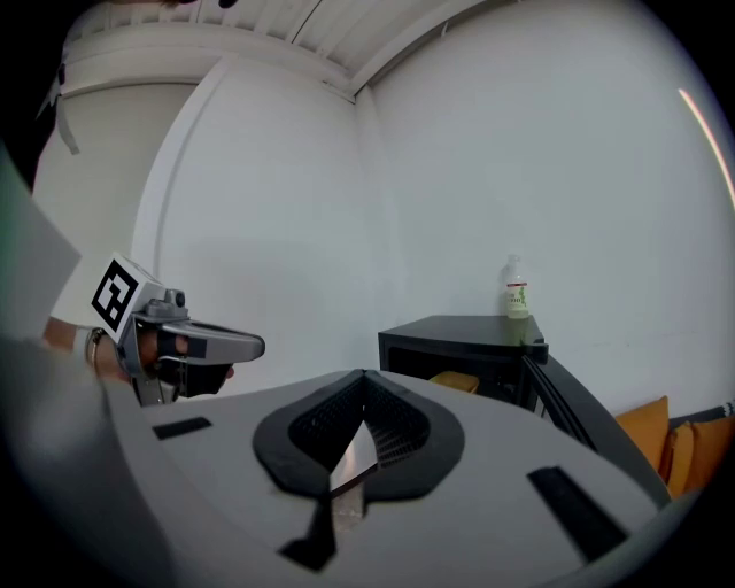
- Could you check if the point at x=466, y=201 is closer to the camera than 40 inches? Yes or no?
- yes
- Estimate how far from the lens the point at x=490, y=216 is.
- 20.9 inches
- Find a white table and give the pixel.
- This image doesn't seem to have a white table in it.
- The container located at x=457, y=381 is less than 10 inches from camera, true? Yes or no?
- no
